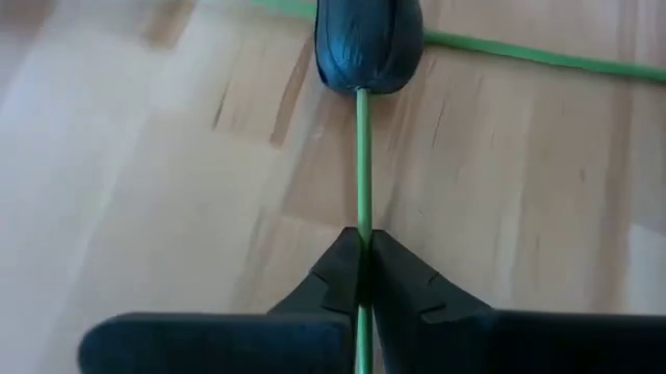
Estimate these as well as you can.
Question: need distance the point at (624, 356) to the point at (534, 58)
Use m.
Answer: 0.117

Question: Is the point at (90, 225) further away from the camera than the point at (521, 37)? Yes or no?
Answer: no

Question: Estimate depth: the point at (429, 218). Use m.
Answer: 0.108

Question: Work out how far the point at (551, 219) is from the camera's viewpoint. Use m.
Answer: 0.113

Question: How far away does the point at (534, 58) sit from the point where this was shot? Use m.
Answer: 0.123

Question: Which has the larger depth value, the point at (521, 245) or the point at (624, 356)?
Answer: point at (521, 245)

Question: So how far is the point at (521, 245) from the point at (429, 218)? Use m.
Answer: 0.032

